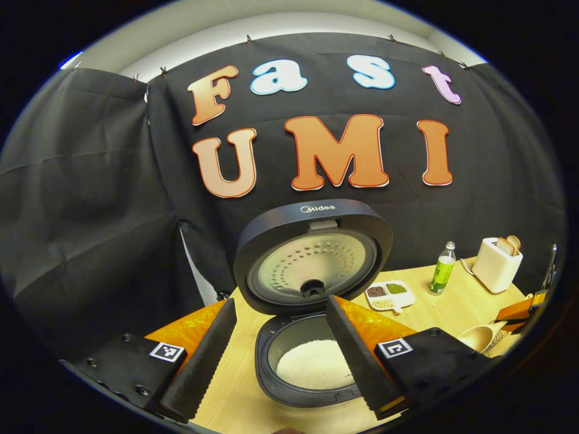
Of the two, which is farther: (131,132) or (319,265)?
(131,132)

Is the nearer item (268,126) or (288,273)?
(288,273)

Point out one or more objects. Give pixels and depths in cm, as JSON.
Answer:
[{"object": "dark rice cooker", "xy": [311, 313], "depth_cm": 33.8}]

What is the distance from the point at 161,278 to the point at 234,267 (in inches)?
30.87

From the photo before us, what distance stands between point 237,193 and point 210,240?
1.317 feet

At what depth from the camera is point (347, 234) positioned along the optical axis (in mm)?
230

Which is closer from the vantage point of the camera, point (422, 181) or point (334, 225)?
point (334, 225)

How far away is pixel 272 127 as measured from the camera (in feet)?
2.228

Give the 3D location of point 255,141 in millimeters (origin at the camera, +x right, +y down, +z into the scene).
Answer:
(-133, -348, 715)

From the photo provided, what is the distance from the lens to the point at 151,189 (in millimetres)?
762

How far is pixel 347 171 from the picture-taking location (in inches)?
25.85

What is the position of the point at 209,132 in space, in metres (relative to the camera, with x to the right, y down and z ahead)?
(-0.359, -0.442, 0.752)

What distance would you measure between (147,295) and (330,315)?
871 millimetres

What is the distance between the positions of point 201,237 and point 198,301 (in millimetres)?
474

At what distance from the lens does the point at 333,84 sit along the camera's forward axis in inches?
22.20

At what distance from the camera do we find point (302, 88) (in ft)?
1.967

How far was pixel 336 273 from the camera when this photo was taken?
0.304 m

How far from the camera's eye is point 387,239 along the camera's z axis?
237mm
